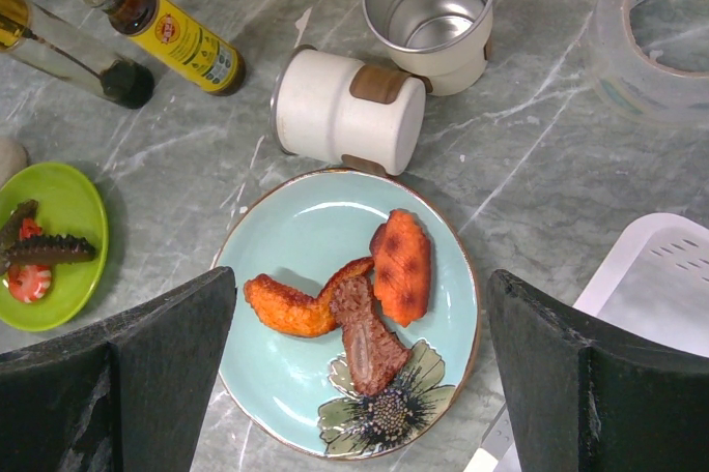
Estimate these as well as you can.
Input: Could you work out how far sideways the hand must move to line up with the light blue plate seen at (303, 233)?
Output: 0.050 metres to the left.
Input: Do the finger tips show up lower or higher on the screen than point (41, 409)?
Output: Higher.
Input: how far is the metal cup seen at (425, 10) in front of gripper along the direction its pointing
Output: Roughly 0.234 metres.
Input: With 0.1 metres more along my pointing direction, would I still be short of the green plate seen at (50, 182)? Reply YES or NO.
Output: YES.
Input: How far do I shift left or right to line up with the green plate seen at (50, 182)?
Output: 0.299 metres to the left.
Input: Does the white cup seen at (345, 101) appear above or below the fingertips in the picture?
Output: Above.
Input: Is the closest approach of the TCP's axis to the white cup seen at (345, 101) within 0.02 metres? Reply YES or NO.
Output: NO.
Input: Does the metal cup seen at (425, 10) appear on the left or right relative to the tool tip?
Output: Right.
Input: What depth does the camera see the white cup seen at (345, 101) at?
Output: Roughly 0.276 metres.
